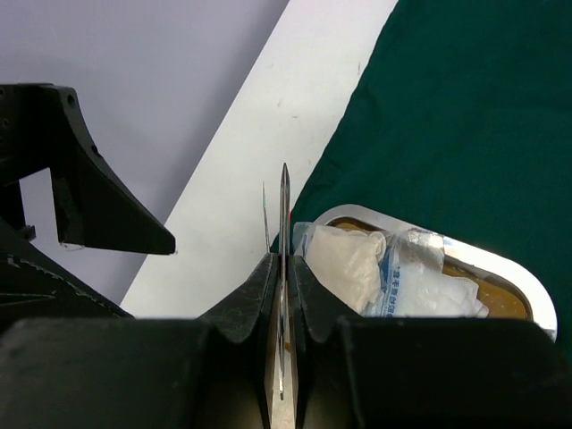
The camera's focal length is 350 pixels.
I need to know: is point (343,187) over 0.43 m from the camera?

Nope.

